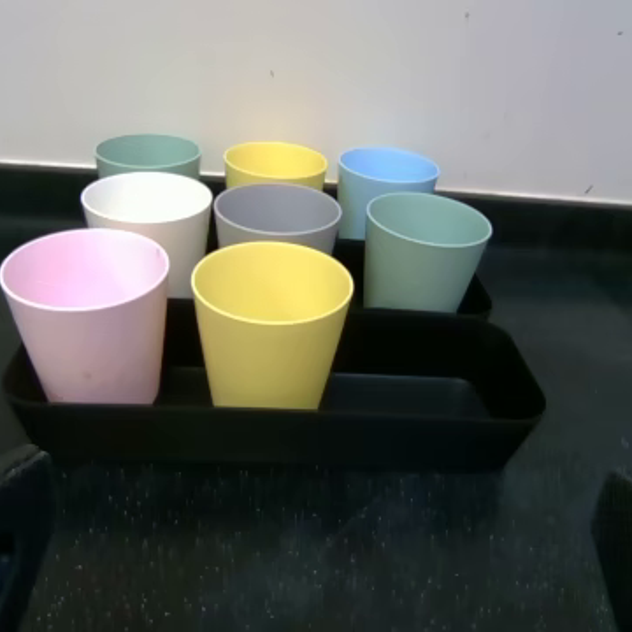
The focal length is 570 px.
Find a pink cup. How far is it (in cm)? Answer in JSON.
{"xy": [83, 278], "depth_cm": 28.6}
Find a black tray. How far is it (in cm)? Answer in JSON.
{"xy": [434, 401], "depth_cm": 33.1}
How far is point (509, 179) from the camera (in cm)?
48.2
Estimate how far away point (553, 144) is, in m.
0.466
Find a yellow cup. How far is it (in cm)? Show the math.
Location: (274, 288)
Endpoints: (272, 243), (272, 406)
Span in pixels = 406 - 243 = 163 px
Actual span ≈ 8.2 cm
Depth = focal length × actual span / span in pixels = 570 × 8.2 / 163 = 28.7 cm
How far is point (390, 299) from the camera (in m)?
0.337
